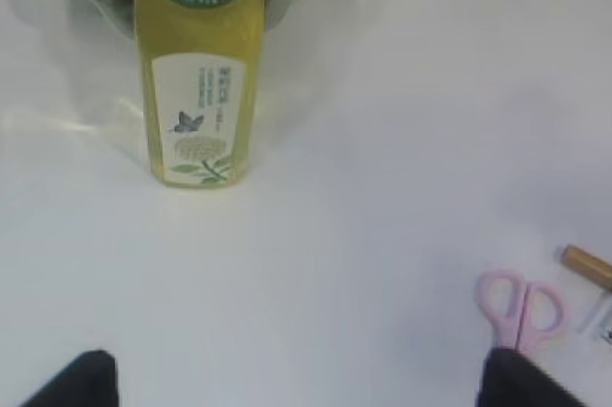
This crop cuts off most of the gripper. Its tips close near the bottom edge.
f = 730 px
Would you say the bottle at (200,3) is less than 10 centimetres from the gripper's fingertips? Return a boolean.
false

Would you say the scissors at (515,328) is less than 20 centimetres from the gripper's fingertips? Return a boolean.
false

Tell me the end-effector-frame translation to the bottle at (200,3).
left by 4.1 centimetres, up by 4.0 centimetres, forward by 22.9 centimetres

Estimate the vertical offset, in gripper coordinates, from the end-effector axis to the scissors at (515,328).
down by 14.6 centimetres

